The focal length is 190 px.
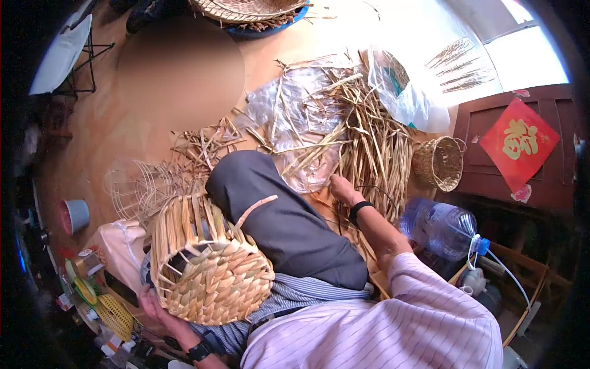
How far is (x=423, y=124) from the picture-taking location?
725mm

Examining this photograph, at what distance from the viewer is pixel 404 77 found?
2.195 feet

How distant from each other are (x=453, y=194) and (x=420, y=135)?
1.293ft

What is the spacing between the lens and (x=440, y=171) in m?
0.837

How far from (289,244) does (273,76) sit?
0.706m

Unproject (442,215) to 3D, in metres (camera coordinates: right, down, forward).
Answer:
(0.576, 0.108, 0.594)

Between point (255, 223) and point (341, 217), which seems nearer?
point (255, 223)

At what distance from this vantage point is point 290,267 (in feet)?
1.102

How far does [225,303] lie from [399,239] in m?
0.385

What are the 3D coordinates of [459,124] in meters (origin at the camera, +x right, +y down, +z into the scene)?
(1.030, -0.414, 0.831)

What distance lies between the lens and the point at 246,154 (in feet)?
1.145

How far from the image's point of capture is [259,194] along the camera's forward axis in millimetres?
323

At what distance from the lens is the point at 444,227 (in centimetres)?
56.2

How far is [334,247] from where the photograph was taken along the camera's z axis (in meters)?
0.362

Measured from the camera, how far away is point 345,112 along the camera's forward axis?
0.737 meters

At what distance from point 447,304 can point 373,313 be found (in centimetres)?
11.6

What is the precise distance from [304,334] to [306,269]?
0.131 meters

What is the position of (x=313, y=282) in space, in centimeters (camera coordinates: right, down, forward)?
(2.7, 18.3, 33.8)

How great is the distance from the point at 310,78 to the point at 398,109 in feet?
1.306
